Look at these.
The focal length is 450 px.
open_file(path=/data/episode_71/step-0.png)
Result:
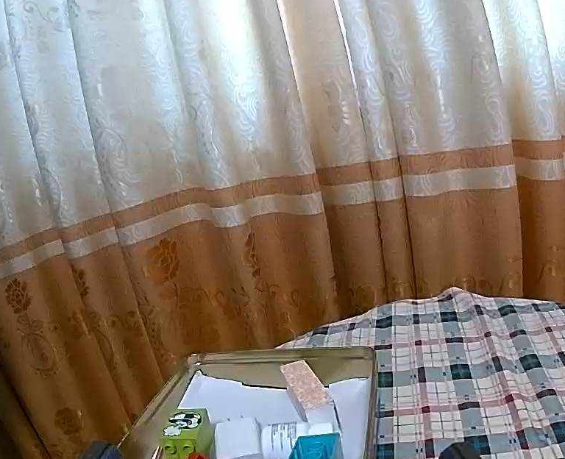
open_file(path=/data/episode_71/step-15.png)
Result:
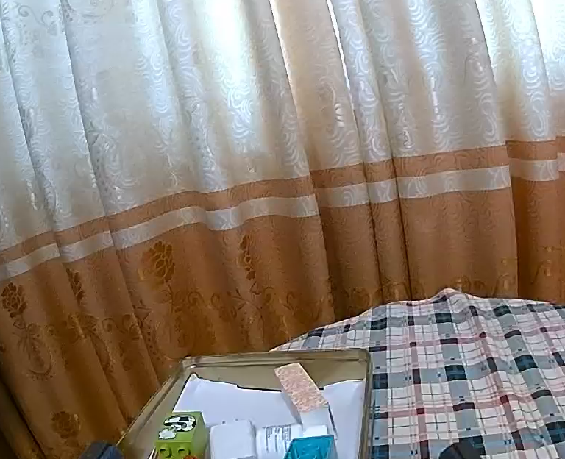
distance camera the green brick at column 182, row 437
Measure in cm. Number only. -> 31.1
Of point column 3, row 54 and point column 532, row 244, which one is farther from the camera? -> point column 3, row 54
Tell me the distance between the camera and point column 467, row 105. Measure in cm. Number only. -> 62.7
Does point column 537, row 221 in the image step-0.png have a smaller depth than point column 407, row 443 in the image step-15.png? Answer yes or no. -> no
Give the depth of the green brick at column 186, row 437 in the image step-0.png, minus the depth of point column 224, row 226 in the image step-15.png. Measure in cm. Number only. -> -43.8
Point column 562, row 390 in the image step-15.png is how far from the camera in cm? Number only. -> 34.8
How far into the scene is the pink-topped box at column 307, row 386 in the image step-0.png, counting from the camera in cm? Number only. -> 36.2
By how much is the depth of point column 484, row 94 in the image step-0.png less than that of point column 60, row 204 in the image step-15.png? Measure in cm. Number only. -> 20.3
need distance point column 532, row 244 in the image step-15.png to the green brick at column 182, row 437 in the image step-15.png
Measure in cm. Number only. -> 63.8
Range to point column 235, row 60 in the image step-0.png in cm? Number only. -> 71.2
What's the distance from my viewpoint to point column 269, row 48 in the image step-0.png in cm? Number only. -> 68.1
